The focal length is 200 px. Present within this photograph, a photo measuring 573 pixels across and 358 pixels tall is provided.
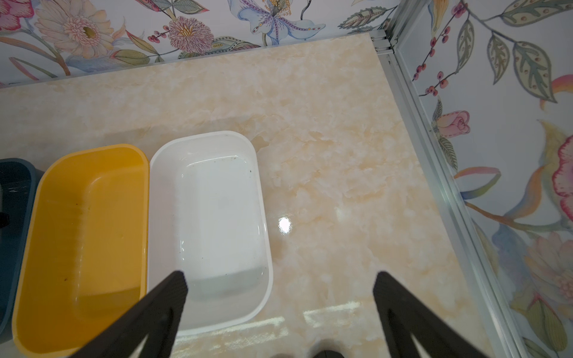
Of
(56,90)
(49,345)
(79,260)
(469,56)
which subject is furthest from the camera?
(56,90)

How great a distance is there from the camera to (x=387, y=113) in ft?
1.307

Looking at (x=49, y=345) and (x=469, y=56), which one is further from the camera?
(x=469, y=56)

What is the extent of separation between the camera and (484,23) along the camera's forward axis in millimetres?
314

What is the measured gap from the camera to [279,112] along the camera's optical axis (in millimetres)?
401

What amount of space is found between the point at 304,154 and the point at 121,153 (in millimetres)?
304

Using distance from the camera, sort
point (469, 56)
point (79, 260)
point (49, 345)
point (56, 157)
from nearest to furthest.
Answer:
point (49, 345) → point (79, 260) → point (469, 56) → point (56, 157)

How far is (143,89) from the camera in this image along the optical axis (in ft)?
1.373

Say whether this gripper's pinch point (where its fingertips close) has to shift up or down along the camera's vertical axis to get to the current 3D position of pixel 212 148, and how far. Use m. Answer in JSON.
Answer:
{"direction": "up", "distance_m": 0.089}

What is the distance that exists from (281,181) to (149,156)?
0.250 metres

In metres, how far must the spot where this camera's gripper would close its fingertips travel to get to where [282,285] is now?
0.243

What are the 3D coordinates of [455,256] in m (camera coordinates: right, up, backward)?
(0.282, -0.126, -0.321)

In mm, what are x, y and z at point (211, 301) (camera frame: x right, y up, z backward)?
(-103, -182, -301)

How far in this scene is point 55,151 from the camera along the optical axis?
0.379 metres

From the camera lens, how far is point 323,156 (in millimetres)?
373

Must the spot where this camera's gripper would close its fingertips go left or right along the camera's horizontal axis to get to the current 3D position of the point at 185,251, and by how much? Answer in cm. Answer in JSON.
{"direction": "left", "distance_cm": 15.3}

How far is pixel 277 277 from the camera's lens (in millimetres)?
314

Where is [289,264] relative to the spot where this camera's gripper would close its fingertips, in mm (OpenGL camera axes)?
(14, -87, -224)

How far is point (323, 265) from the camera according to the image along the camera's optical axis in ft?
1.044

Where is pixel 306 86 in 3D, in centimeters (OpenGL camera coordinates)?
(5.6, 16.7, -41.9)

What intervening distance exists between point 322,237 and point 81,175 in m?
0.412

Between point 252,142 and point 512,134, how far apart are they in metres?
0.410

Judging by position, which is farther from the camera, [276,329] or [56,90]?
[56,90]

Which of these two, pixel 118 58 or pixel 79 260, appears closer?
pixel 79 260

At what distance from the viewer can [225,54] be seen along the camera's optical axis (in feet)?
1.460

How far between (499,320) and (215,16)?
2.334 feet

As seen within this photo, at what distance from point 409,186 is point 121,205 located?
1.649 ft
